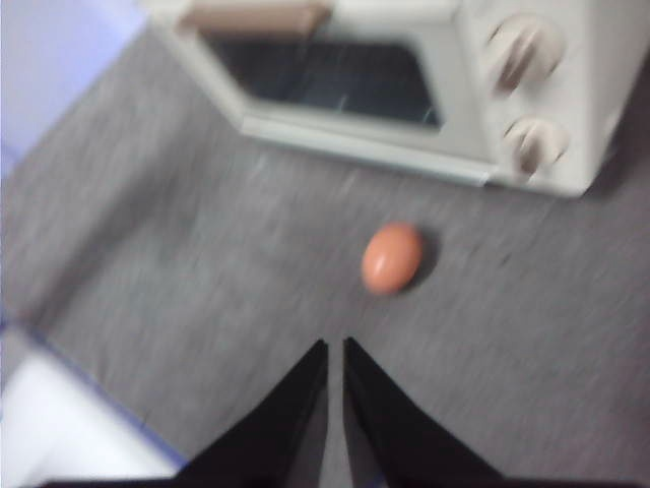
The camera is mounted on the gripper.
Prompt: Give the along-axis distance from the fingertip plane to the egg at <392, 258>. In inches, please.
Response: I'd say 8.4 in.

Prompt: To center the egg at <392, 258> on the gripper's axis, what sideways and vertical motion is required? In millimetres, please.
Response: The gripper should go 44 mm to the right and 64 mm down.

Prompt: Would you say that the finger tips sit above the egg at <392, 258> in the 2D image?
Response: No.

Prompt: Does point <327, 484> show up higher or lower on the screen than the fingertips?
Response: In the camera image, point <327, 484> appears lower than the fingertips.

